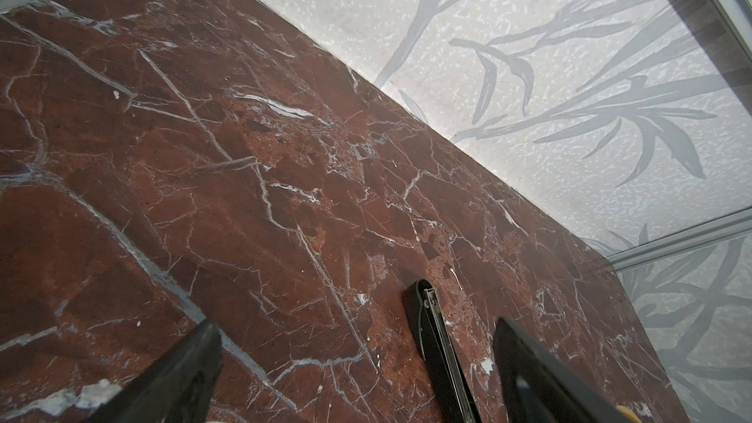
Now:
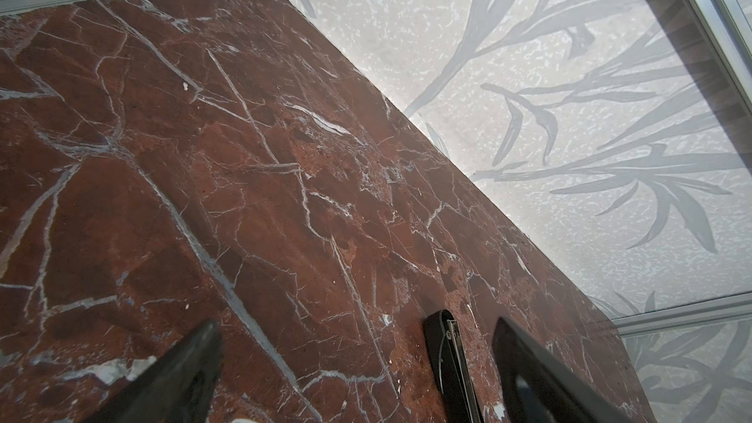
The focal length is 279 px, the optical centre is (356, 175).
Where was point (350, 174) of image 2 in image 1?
[315, 158]
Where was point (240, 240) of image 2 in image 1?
[193, 247]
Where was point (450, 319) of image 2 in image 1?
[427, 288]
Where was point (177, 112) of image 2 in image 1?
[109, 124]
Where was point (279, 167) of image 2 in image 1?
[233, 163]
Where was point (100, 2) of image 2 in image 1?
[3, 16]
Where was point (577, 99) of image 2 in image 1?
[550, 41]
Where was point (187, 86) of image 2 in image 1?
[118, 94]
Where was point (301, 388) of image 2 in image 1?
[272, 381]
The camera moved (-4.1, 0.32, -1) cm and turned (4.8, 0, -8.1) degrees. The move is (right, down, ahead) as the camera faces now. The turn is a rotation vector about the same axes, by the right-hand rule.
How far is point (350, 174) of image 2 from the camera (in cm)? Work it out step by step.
Same point in image 1: (315, 158)
Lens distortion: small
Without the rotation = (315, 158) rotated by (-4.8, 0, 8.1) degrees = (316, 176)
Parallax in x = 316 - 350 = -34 px
Pixels from centre = 316 - 356 = -40 px
Depth = (focal length × move right - pixels from centre × move ahead) / parallax = (279 × (-4.1) - (-40) × (-1)) / (-34) = (-1143.9 - 40) / (-34) = -1183.9 / (-34) = 34.8 cm
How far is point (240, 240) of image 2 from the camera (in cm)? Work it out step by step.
Same point in image 1: (193, 247)
Lens distortion: small
Without the rotation = (193, 247) rotated by (-4.8, 0, 8.1) degrees = (179, 248)
Parallax in x = 179 - 240 = -61 px
Pixels from centre = 179 - 356 = -177 px
Depth = (focal length × move right - pixels from centre × move ahead) / parallax = (279 × (-4.1) - (-177) × (-1)) / (-61) = (-1143.9 - 177) / (-61) = -1320.9 / (-61) = 21.7 cm
